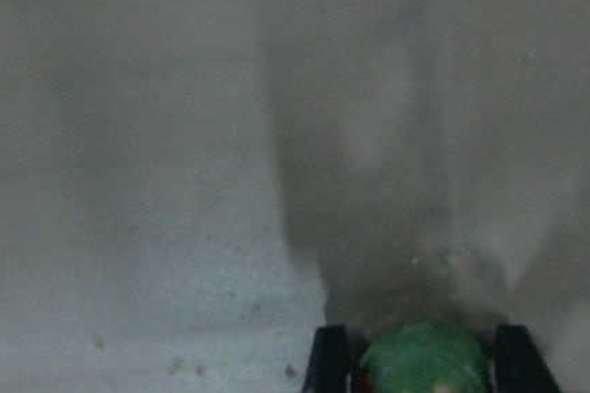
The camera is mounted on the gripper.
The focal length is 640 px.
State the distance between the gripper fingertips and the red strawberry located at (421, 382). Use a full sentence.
The red strawberry located at (421, 382) sits 32 millimeters from the gripper's fingertips.
